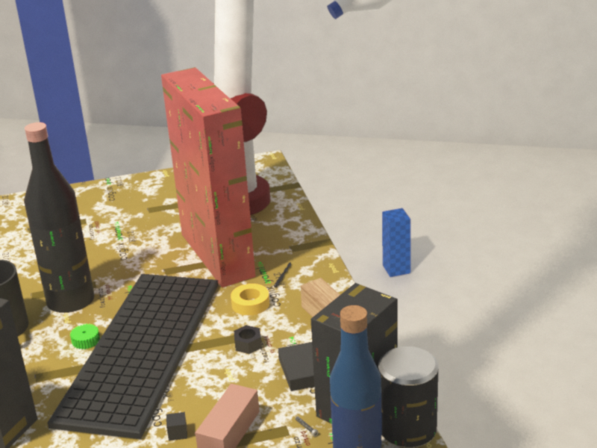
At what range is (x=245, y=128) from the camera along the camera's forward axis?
170.8 centimetres

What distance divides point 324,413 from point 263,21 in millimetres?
2739

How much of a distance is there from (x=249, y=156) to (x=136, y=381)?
525 millimetres

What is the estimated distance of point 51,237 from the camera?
148.4cm

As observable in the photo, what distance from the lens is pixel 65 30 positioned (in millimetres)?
2887

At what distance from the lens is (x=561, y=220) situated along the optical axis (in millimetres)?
3367

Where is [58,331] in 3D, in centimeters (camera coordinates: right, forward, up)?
(-36.4, 151.3, -16.3)

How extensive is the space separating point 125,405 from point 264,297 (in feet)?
0.971

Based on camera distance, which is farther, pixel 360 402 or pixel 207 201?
pixel 207 201

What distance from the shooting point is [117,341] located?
145.6 centimetres

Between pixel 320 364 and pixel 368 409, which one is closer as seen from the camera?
pixel 368 409

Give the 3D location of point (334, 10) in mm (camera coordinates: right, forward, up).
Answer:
(67, 1838, 394)

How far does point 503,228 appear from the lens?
334.1 cm

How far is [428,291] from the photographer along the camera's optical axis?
304.9cm

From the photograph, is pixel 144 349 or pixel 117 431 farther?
pixel 144 349

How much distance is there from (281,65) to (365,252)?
1.013 meters

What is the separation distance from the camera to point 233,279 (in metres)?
1.594

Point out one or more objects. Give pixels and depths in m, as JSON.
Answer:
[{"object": "bottle", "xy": [56, 229], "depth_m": 1.479}, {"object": "bolt", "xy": [306, 425], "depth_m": 1.295}]
